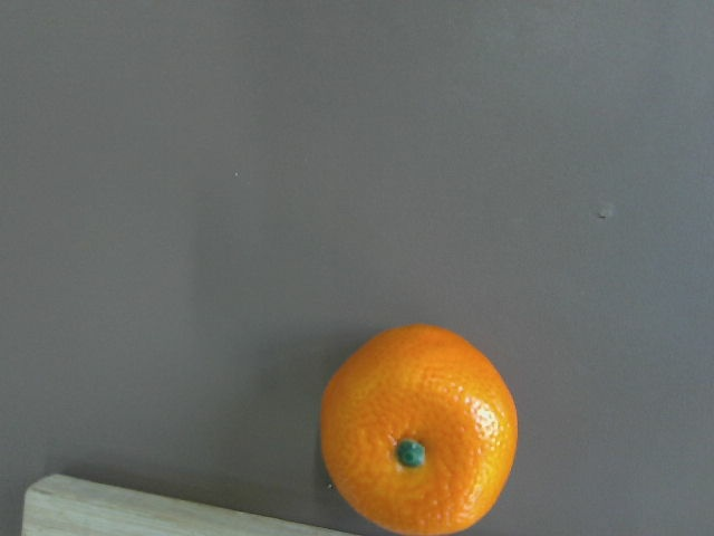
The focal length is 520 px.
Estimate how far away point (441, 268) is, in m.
0.220
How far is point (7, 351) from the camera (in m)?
0.249
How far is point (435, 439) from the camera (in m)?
0.167
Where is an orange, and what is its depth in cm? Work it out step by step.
Pixel: (420, 424)
Endpoints: (321, 429), (517, 429)
Size in pixels = 517 - 321 = 196 px
Actual size ≈ 6.8 cm
Distance = focal length × actual size / size in pixels = 520 × 6.8 / 196 = 18.0 cm
